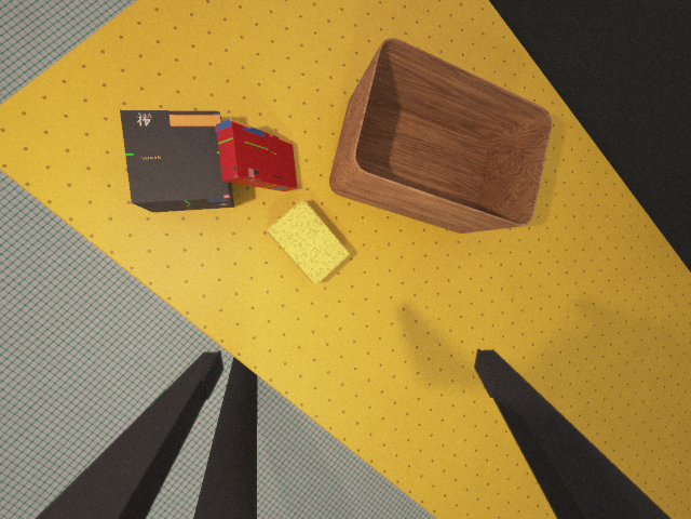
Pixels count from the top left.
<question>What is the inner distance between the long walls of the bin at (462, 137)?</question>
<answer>0.142 m</answer>
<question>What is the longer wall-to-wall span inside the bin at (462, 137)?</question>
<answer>0.223 m</answer>
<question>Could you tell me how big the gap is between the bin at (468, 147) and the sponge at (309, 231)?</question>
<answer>0.043 m</answer>
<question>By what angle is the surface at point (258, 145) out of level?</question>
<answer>46°</answer>
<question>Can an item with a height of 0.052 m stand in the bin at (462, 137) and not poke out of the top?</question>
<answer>yes</answer>
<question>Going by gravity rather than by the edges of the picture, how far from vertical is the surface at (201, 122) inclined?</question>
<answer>90°</answer>
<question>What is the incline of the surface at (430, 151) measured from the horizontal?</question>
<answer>0°</answer>
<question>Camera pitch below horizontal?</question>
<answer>75°</answer>
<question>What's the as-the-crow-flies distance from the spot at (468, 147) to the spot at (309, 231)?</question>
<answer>0.280 m</answer>
